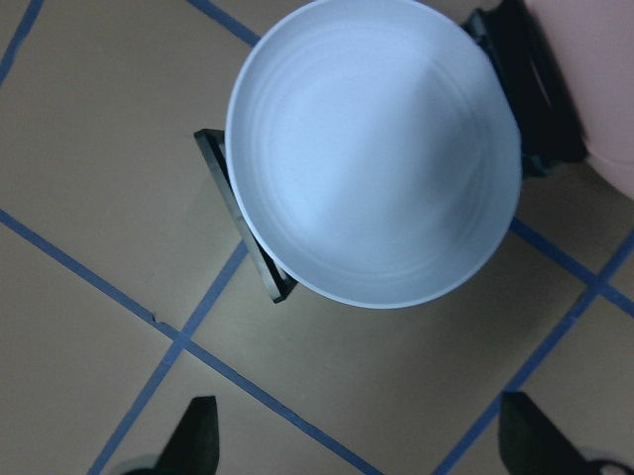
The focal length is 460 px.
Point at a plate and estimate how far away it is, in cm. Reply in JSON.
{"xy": [372, 136], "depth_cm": 31.9}
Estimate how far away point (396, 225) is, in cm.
32.4
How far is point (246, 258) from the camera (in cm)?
37.1
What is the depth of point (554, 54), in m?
0.255
